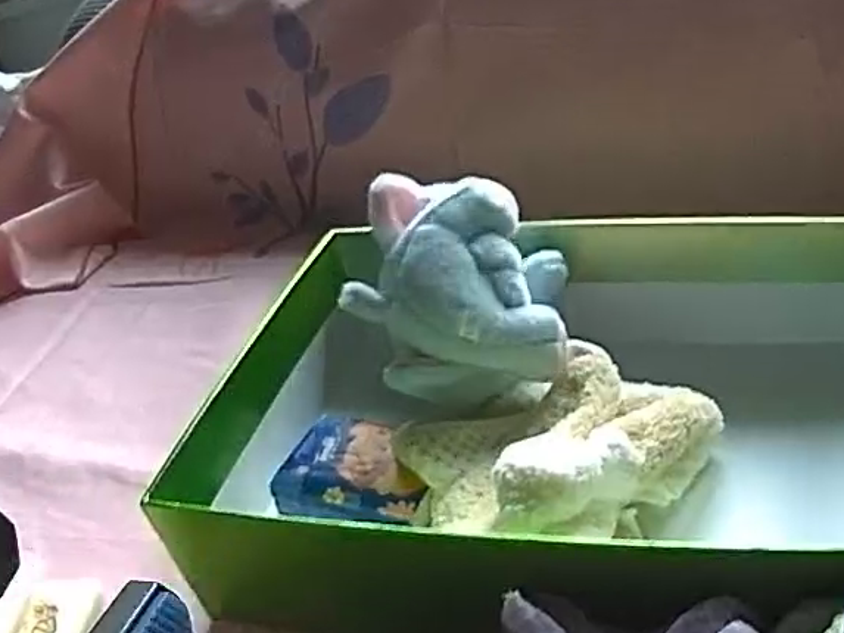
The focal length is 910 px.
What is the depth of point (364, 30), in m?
0.594
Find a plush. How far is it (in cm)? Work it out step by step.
Location: (466, 301)
Endpoints: (448, 408), (461, 180)
Size in the image = sqrt((461 - 448)^2 + (408 - 180)^2) = 228 px
Actual size ≈ 9.6 cm
Depth = focal length * actual size / size in the image = 910 * 9.6 / 228 = 38.3 cm
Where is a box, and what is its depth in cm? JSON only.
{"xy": [760, 314], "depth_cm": 43.4}
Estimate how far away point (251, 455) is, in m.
0.385
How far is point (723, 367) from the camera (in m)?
0.435
